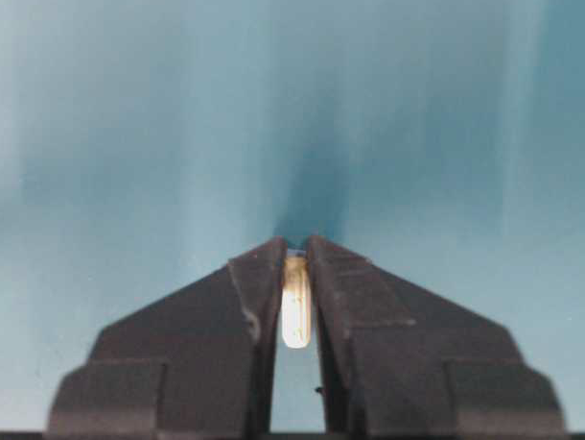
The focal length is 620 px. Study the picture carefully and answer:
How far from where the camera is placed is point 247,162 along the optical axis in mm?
146

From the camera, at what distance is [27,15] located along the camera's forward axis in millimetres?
136

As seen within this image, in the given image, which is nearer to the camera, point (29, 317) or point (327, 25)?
point (327, 25)

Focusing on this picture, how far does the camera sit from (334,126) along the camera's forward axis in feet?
0.47

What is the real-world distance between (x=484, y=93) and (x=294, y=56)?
44 mm

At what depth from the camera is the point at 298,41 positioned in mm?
138

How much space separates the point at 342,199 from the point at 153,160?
0.149 ft

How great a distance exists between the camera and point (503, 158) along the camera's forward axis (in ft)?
0.48

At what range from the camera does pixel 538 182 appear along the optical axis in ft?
0.48

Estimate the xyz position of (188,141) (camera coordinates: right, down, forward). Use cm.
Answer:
(-2.4, -1.8, 14.5)

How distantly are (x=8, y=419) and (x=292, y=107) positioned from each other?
0.367ft

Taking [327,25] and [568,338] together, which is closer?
[327,25]

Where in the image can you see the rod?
(294,313)

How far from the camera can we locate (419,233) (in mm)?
151

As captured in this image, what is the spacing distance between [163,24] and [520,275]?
103mm

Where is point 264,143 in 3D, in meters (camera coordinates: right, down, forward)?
(-0.007, -0.018, 0.145)

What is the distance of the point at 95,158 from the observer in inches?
5.75
